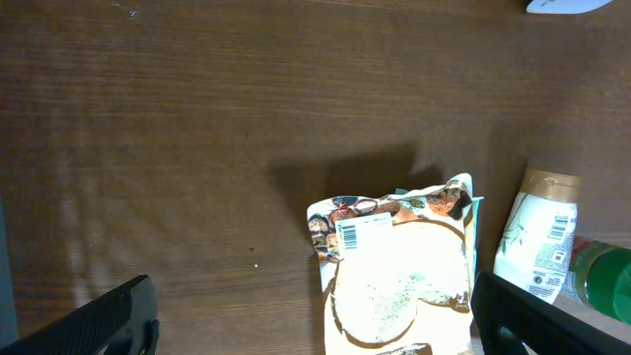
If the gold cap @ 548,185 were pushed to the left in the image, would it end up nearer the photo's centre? Yes.
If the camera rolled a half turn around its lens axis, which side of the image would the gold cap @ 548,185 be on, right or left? Left.
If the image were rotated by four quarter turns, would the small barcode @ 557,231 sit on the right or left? Right.
